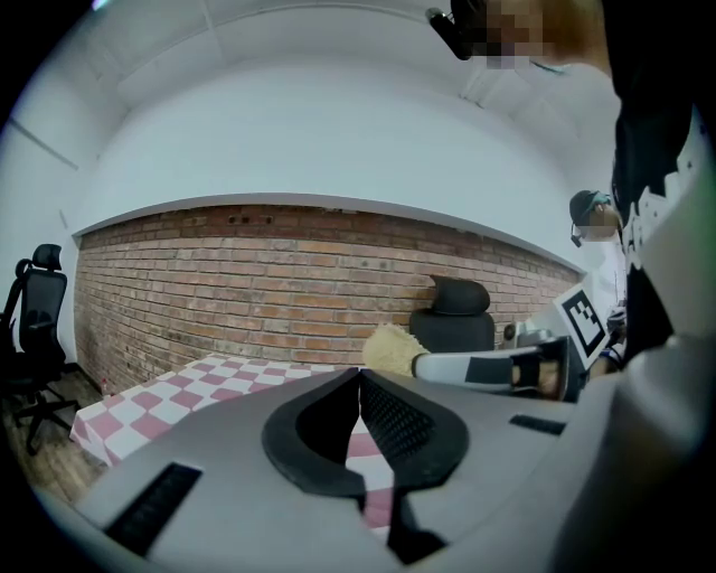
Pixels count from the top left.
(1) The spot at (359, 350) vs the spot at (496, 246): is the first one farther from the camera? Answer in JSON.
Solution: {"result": false}
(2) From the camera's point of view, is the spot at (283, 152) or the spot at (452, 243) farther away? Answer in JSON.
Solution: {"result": "spot at (452, 243)"}
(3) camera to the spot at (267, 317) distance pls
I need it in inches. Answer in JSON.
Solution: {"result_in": 25.9}
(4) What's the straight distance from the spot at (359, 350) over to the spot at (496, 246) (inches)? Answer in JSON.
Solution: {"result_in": 40.1}
